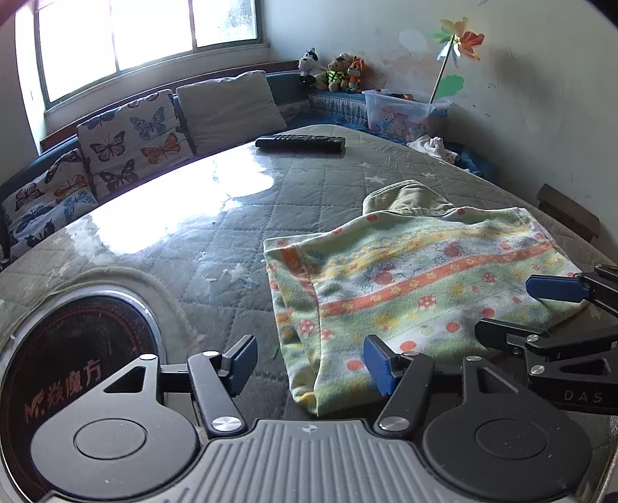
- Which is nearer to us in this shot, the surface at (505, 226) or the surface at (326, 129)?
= surface at (505, 226)
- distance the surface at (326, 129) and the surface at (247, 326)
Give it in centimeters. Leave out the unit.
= 49.7
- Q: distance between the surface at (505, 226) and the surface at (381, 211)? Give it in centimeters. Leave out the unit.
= 15.4
